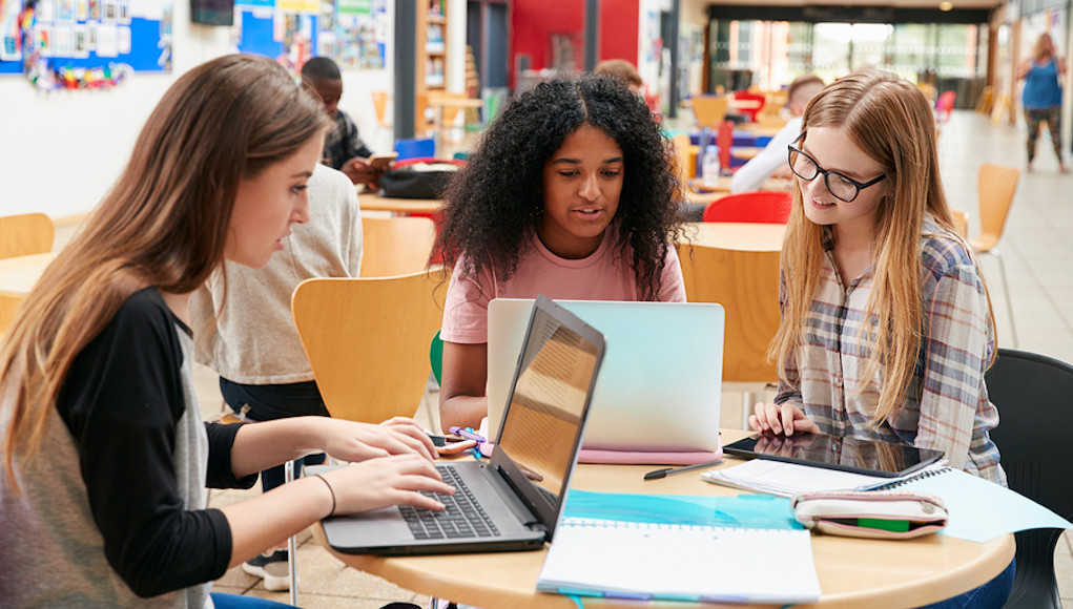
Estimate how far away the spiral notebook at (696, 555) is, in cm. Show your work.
Endpoints: (545, 556), (815, 571)
Actual span ≈ 29.9 cm
Span in pixels = √((815 − 545)² + (571 − 556)²) = 270 px
Focal length ≈ 1040 px
Depth = focal length × actual span / span in pixels = 1040 × 29.9 / 270 = 115.2 cm
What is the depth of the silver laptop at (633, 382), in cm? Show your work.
Endpoints: (486, 373), (721, 378)
Actual span ≈ 33.2 cm
Span in pixels = √((721 − 486)² + (378 − 373)²) = 235 px
Depth = focal length × actual span / span in pixels = 1040 × 33.2 / 235 = 146.9 cm
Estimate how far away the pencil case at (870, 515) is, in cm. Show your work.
Endpoints: (794, 515), (948, 515)
Actual span ≈ 19.0 cm
Span in pixels = 948 − 794 = 154 px
Depth = focal length × actual span / span in pixels = 1040 × 19.0 / 154 = 128.3 cm
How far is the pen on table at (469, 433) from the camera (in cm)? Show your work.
Endpoints: (450, 429), (486, 438)
Actual span ≈ 6.0 cm
Span in pixels = √((486 − 450)² + (438 − 429)²) = 37 px
Depth = focal length × actual span / span in pixels = 1040 × 6.0 / 37 = 168.6 cm
